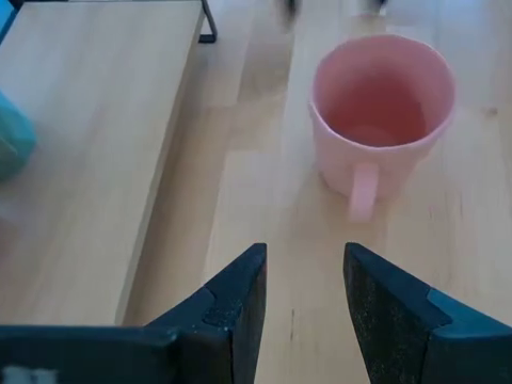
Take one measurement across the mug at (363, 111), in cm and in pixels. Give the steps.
Physical size ~ 8.7 cm
Endpoints: (316, 74), (421, 157)
Size in the image = sqrt((421 - 316)**2 + (157 - 74)**2) = 134 px
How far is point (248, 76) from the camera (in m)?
0.345
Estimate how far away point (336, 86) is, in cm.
25.3
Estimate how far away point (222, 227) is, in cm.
28.3
